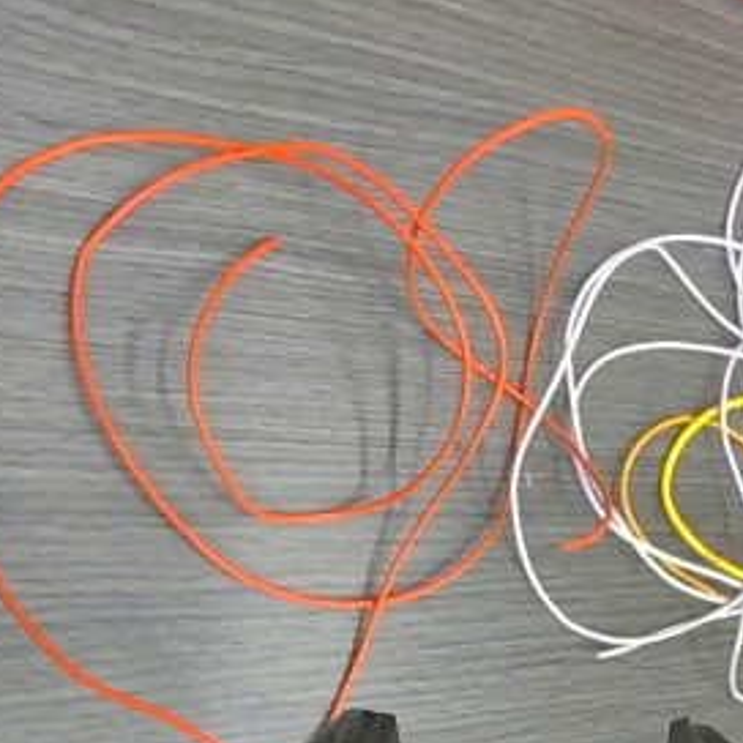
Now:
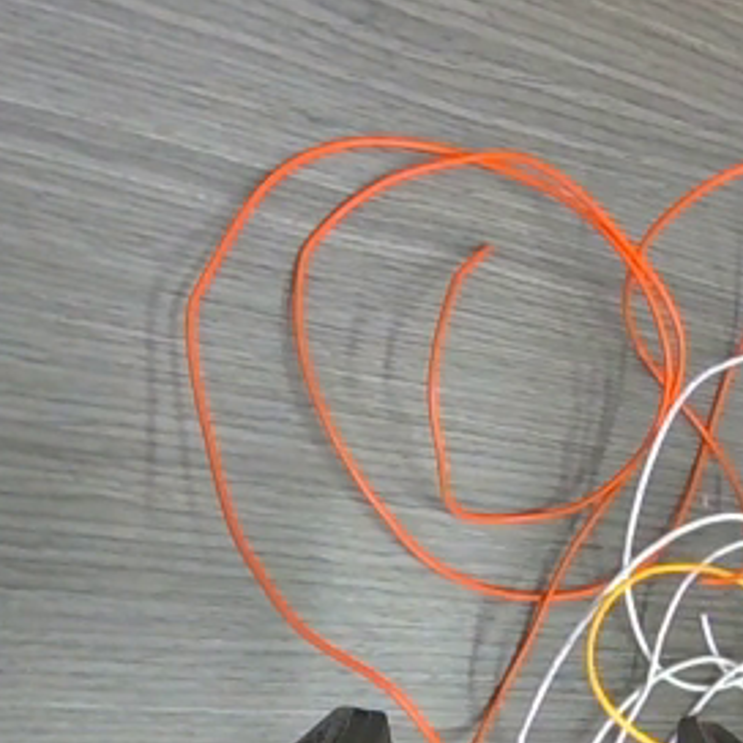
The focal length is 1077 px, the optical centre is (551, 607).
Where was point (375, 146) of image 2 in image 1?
[111, 144]
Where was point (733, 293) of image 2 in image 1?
[527, 264]
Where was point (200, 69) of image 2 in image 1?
out of view
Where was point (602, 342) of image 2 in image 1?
[398, 330]
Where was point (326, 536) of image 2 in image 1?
[124, 568]
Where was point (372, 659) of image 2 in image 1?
[195, 690]
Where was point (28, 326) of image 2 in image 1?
out of view
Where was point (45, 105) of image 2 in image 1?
out of view
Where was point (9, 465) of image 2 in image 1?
out of view
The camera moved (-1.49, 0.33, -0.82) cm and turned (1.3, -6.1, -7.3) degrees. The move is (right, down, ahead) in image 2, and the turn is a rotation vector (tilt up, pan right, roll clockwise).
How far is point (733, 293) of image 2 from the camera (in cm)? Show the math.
Same point in image 1: (527, 264)
Lens distortion: small
With the camera's turn undone = (527, 264) rotated by (-1.3, 6.1, 7.3) degrees = (684, 296)
Shift in x = 684 − 733 = -49 px
Pixels from centre = 684 − 551 = 133 px
Depth = (focal length × move right − pixels from centre × move ahead) ÷ shift = (1077 × (-1.49) − 133 × (-0.82)) ÷ (-49) = (-1604.73 − (-109.06)) ÷ (-49) = -1495.67 ÷ (-49) = 30.5 cm
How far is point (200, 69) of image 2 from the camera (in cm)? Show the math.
Same point in image 1: out of view, so can't triangulate
Depth by eye ≈ 23.7 cm
